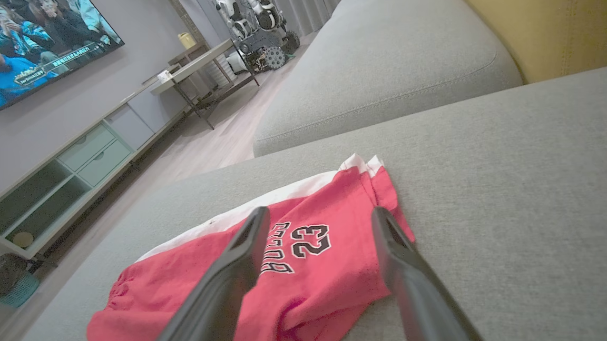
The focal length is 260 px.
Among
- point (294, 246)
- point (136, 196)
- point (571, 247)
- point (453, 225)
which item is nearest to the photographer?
point (571, 247)

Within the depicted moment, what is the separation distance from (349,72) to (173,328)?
0.598 metres

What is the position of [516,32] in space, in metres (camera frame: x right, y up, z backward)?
(0.344, 0.225, -0.409)

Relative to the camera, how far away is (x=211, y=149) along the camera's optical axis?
1847 millimetres

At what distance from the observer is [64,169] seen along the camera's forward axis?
1779mm

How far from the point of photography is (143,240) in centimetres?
40.5

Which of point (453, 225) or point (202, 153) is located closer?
point (453, 225)

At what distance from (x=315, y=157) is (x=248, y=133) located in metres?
1.446

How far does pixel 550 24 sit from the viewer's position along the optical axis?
33.0 cm

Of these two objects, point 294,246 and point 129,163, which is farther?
point 129,163

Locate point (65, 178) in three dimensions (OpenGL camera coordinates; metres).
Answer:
(-1.660, -0.053, -1.843)

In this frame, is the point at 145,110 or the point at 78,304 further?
the point at 145,110

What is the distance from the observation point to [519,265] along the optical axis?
13.7cm

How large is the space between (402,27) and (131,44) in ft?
9.511

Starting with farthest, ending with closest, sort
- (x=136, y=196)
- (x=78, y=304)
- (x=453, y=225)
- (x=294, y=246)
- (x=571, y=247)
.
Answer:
(x=136, y=196) → (x=78, y=304) → (x=294, y=246) → (x=453, y=225) → (x=571, y=247)

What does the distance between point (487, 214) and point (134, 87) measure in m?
3.076

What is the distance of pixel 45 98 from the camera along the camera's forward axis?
77.65 inches

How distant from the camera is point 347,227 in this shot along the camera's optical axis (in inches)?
8.03

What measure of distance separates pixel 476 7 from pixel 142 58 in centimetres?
300.1

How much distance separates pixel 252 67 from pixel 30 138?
6.628 feet

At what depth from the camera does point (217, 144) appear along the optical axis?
6.072ft

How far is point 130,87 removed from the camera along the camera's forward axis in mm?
2556

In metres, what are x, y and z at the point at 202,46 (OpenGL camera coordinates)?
(-1.118, 1.381, -3.054)
